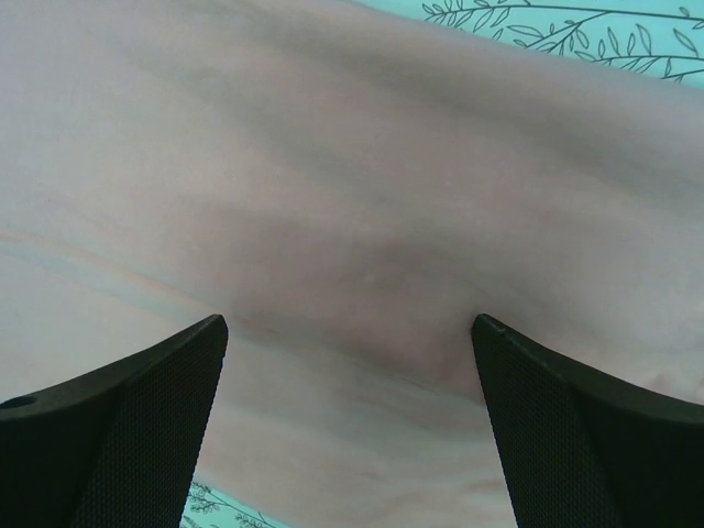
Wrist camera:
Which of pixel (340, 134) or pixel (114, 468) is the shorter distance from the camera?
pixel (114, 468)

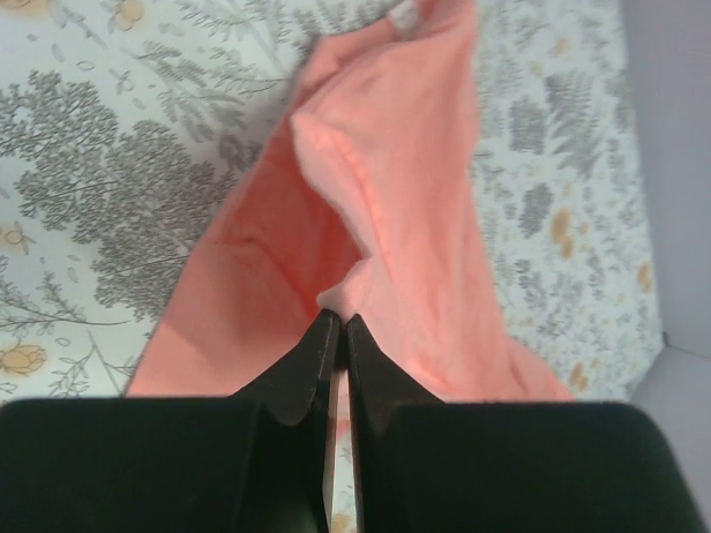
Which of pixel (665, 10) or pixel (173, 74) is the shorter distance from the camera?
pixel (173, 74)

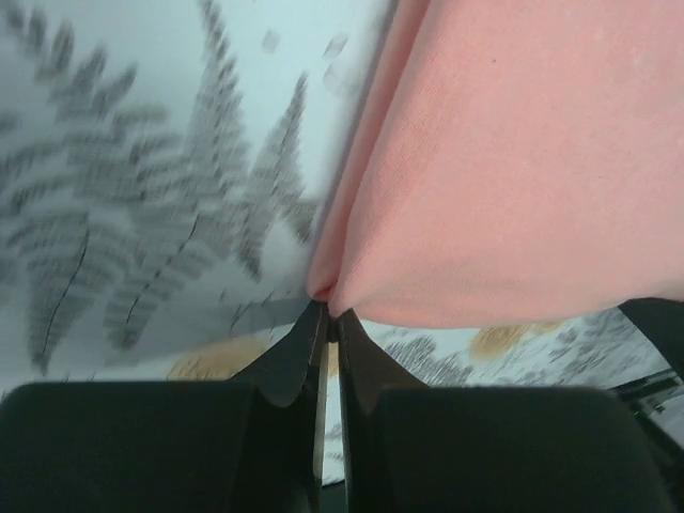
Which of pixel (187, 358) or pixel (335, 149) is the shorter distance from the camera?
pixel (335, 149)

